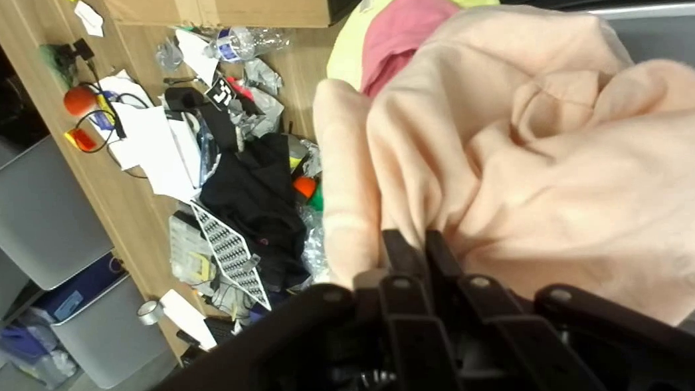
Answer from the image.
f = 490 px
Could you estimate how far the surface at [102, 188] is from the camera, in meters? Leave out the unit. 1.548
is the pink shirt @ [406, 24] more distant from the lens than the surface at [299, 32]
Reply YES or NO. NO
